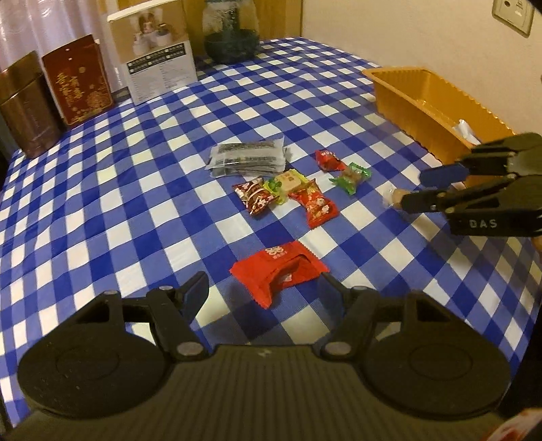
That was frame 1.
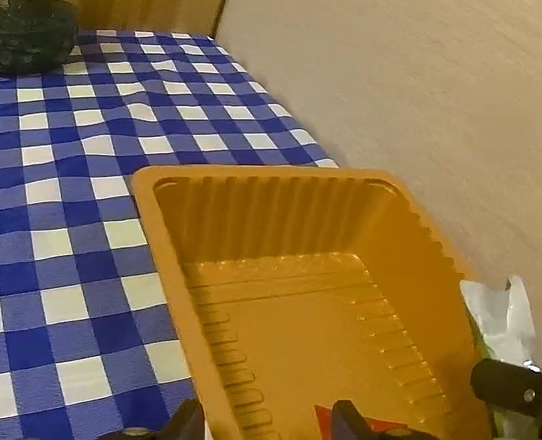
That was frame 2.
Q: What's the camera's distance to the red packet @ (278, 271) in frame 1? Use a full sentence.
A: The red packet @ (278, 271) in frame 1 is at a depth of 18.5 centimeters.
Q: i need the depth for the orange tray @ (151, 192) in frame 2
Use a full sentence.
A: The camera sees the orange tray @ (151, 192) in frame 2 at a depth of 29.3 centimeters.
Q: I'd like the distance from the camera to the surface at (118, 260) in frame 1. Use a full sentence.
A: Looking through the camera, the surface at (118, 260) in frame 1 is about 21.8 centimeters away.
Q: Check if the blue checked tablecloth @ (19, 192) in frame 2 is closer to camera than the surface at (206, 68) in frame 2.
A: yes
